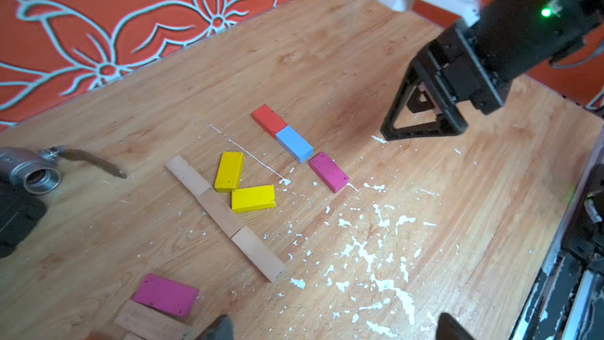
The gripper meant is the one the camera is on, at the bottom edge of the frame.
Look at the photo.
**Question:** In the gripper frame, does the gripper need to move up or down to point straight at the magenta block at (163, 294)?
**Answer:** down

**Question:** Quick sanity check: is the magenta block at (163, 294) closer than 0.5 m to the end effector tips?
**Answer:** Yes.

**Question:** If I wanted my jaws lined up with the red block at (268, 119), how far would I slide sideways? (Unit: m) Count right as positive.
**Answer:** -0.110

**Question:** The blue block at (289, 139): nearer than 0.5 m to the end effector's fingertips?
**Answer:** Yes.

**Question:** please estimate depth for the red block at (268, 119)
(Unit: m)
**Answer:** 0.396

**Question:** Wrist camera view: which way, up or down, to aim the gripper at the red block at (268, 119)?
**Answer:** up

